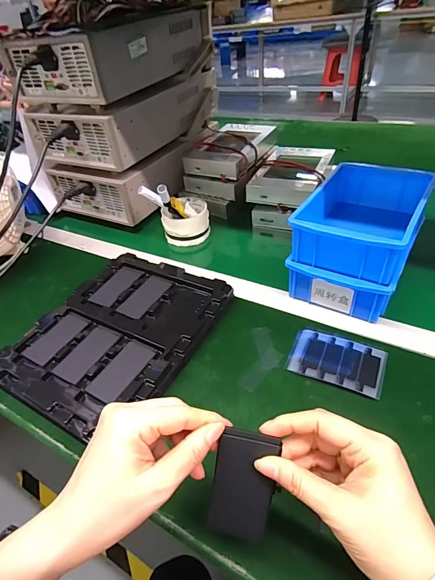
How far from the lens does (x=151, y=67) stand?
2.071 ft

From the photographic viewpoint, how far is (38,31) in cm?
56.4

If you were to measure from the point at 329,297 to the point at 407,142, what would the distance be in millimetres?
706

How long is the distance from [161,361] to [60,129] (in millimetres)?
463

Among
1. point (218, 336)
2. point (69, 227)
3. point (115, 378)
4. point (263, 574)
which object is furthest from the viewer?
point (69, 227)

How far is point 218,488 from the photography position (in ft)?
0.86

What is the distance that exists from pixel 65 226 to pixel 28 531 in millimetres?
708

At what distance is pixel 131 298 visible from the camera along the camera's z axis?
51.8 centimetres

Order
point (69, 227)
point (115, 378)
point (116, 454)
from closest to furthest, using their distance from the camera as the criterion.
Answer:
point (116, 454) < point (115, 378) < point (69, 227)

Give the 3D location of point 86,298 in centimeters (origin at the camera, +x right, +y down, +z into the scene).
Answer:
(-19.8, 1.4, 52.4)

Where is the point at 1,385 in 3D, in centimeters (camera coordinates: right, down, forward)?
(-27.0, 12.1, 42.4)

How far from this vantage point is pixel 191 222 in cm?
63.7

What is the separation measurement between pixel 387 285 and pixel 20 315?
0.53 m

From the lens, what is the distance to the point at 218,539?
294mm

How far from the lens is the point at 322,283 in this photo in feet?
1.56

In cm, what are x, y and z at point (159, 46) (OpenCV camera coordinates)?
(-10.2, -42.4, 63.3)

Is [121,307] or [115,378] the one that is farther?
[121,307]

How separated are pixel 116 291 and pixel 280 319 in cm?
24.6

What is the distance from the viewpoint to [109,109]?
0.60 meters

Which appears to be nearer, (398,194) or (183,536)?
(183,536)

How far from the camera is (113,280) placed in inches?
21.71

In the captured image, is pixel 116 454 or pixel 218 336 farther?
pixel 218 336

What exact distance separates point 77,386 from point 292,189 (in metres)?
0.55
